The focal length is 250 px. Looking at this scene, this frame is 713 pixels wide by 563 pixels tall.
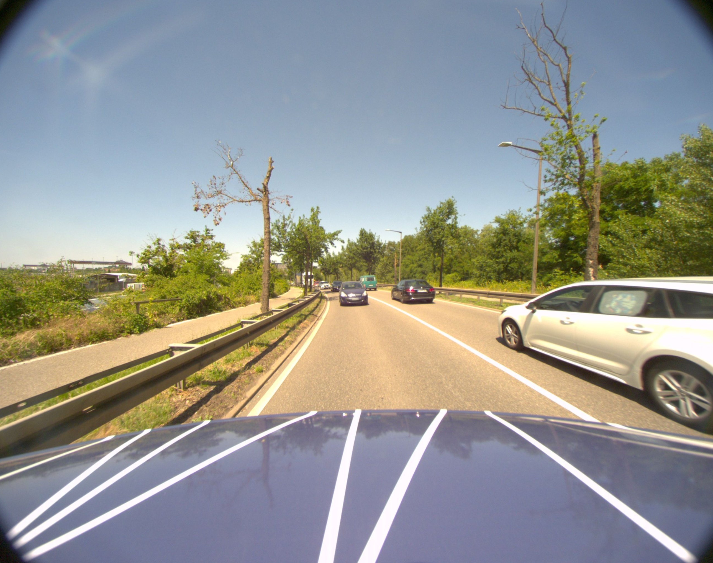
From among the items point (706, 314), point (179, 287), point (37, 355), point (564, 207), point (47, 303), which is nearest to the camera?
point (706, 314)

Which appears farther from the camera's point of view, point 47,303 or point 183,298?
point 183,298

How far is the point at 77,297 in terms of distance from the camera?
742cm

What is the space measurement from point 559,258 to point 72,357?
2824cm

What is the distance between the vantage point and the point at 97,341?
5.68 metres

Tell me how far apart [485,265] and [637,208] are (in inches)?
613

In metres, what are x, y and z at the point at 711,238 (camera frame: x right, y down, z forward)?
(10.98, -1.34, 7.69)

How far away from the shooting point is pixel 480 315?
10539 mm

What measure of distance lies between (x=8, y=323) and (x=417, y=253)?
53.7m

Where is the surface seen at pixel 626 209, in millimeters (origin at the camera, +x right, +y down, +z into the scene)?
(19286, -5093, 17814)

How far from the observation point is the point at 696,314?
2434 millimetres

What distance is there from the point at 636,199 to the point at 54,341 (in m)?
29.6

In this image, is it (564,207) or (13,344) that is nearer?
(13,344)

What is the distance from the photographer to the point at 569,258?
73.2ft

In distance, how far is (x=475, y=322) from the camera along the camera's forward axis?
8952 mm

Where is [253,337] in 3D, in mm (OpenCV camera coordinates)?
(-1943, 1070, 4802)

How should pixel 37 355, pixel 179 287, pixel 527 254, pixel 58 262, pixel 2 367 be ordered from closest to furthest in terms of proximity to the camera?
1. pixel 2 367
2. pixel 37 355
3. pixel 58 262
4. pixel 179 287
5. pixel 527 254

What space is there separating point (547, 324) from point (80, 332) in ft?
30.6

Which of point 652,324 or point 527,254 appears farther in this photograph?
point 527,254

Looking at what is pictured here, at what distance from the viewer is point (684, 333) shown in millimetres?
2459

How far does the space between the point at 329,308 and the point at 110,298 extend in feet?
30.6

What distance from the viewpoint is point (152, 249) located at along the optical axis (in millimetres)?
14990

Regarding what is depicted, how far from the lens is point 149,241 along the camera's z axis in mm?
14885
